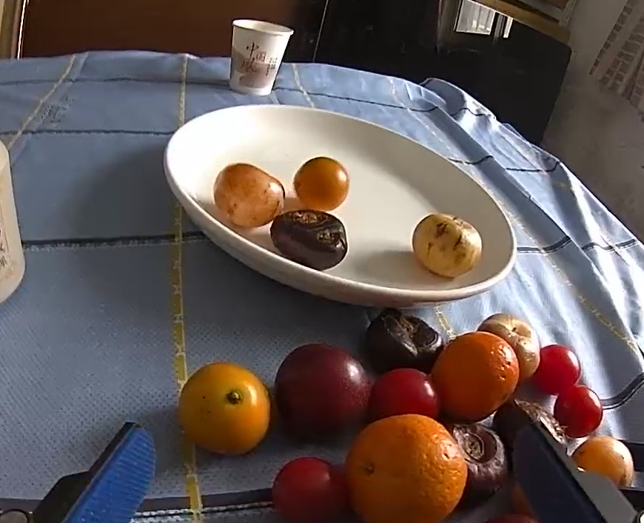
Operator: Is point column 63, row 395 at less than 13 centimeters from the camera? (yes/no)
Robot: no
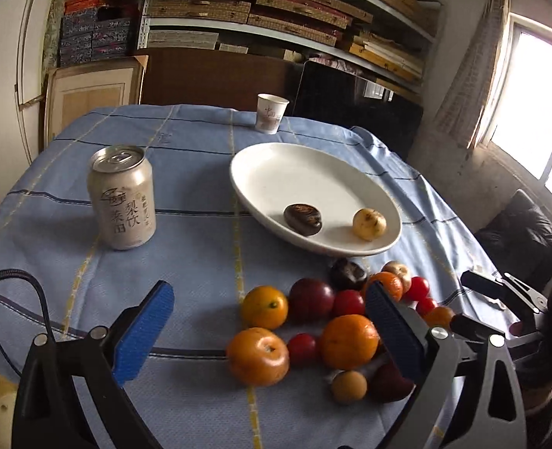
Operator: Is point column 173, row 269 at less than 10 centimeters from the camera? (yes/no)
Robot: no
